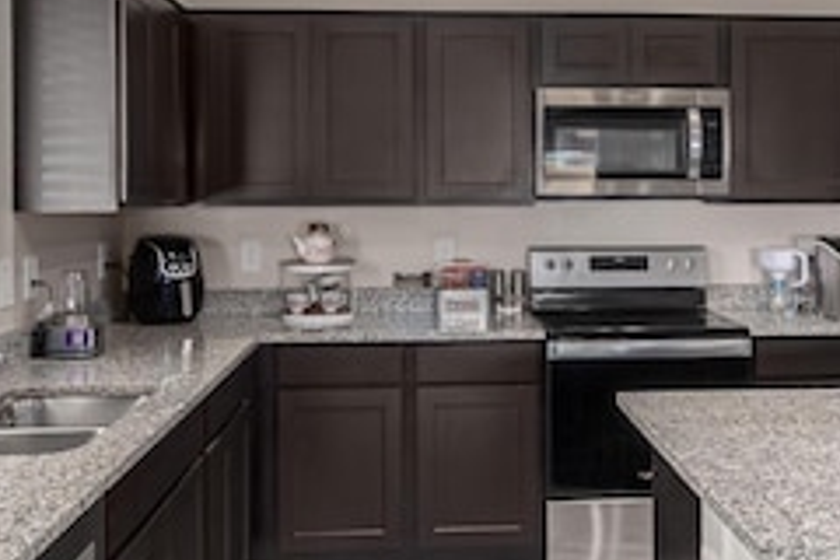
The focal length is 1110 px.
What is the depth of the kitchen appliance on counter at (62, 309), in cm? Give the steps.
Edge pixels: (66, 269), (66, 360)
Physical span ≈ 27.2 cm
Span in the image = 360 - 269 = 91 px
Distance from the camera = focal length · physical span / span in the image = 1110 · 27.2 / 91 = 331.8 cm
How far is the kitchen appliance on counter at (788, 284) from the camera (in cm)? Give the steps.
Edge pixels: (788, 244), (788, 316)
Physical span ≈ 29.8 cm
Span in the image = 316 - 244 = 72 px
Distance from the camera = focal length · physical span / span in the image = 1110 · 29.8 / 72 = 459.4 cm
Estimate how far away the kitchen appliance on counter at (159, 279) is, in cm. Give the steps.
Edge pixels: (164, 233), (164, 325)
Physical span ≈ 34.1 cm
Span in the image = 325 - 233 = 92 px
Distance from the camera = focal length · physical span / span in the image = 1110 · 34.1 / 92 = 411.4 cm
